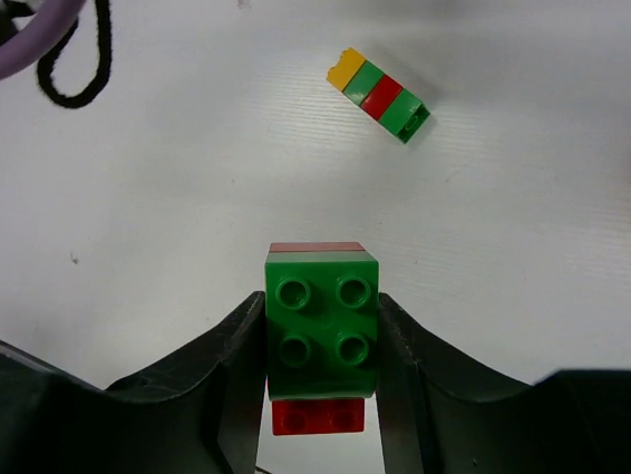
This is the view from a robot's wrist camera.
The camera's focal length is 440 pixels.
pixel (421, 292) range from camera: 347 mm
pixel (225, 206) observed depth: 434 mm
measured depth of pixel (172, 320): 462 mm
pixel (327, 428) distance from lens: 138 mm
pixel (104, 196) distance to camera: 514 mm
